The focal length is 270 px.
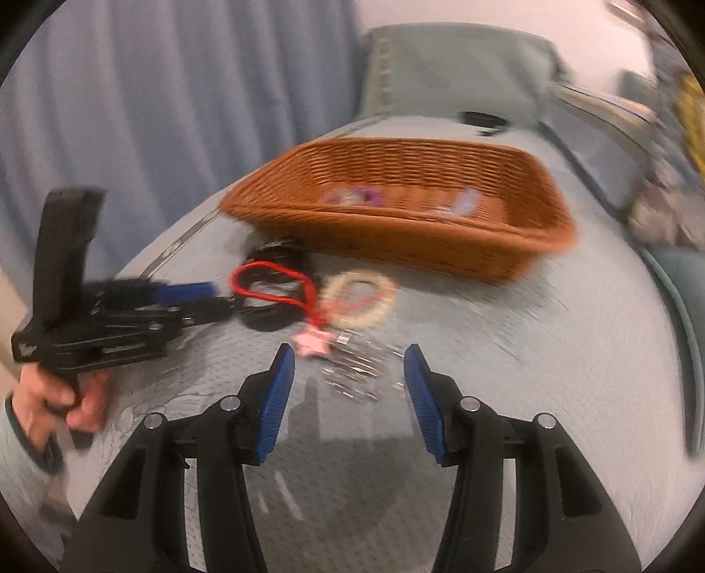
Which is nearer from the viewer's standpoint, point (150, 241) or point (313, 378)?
point (313, 378)

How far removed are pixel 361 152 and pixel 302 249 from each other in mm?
184

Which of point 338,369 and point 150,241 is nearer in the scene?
point 338,369

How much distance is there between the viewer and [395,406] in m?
0.137

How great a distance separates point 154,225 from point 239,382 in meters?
0.503

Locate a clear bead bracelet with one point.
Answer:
(352, 374)

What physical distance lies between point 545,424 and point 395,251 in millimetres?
156

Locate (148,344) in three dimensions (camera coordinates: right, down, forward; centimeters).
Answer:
(-11.6, 3.4, 12.2)

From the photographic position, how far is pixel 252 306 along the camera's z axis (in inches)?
7.22

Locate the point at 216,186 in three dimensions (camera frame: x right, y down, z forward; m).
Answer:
(-0.326, -0.243, 0.571)

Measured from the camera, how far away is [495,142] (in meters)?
0.516

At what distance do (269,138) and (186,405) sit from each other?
0.777m

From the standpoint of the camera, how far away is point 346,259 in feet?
0.763

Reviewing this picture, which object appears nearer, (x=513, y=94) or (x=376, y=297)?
(x=376, y=297)

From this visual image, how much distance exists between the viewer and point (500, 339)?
0.155 meters

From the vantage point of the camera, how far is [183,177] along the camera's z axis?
1.619 feet

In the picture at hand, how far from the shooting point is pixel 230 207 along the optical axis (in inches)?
8.31

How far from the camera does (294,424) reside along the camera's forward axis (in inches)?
5.37
